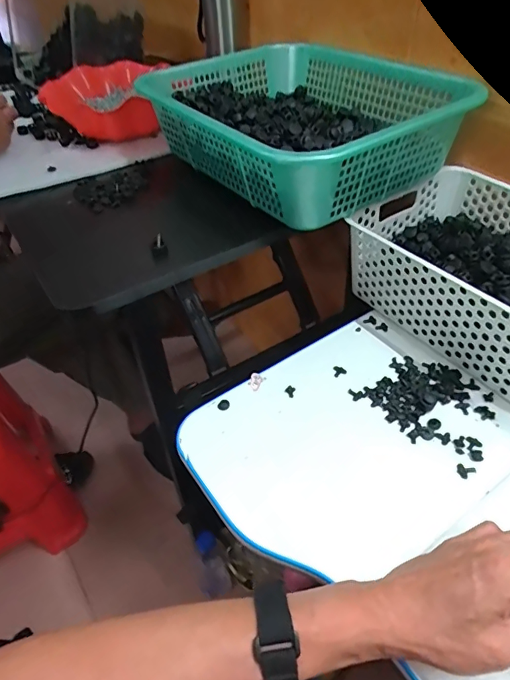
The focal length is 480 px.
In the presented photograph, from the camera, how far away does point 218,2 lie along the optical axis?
2.649 ft

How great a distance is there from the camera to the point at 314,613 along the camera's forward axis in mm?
309

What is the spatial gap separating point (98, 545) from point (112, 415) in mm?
318

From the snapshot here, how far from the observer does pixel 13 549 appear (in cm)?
100.0

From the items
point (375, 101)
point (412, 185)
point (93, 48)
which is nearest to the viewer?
point (412, 185)

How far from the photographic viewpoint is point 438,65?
598 mm

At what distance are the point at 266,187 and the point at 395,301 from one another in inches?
7.73

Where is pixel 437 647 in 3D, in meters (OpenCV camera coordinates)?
(0.111, 0.188, 0.294)

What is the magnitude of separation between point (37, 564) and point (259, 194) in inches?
36.78

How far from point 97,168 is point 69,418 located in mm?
830

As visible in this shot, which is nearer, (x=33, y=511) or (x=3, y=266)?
(x=3, y=266)

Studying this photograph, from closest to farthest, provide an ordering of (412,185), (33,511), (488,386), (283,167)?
1. (283,167)
2. (488,386)
3. (412,185)
4. (33,511)

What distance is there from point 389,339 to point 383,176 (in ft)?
0.604

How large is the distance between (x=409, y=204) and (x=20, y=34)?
993 millimetres

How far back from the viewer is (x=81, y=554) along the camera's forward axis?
1.083m

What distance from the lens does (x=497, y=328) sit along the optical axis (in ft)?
1.472

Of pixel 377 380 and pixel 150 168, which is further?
pixel 150 168

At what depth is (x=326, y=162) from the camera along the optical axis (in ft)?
1.508

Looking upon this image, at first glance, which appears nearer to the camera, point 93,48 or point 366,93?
point 366,93

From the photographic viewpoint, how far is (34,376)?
1.163m

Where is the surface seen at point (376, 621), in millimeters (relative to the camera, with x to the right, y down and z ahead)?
(76, 177, 302)

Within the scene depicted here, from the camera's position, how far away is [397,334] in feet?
1.870

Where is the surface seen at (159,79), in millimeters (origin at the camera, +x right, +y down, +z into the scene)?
(-131, -358, 662)
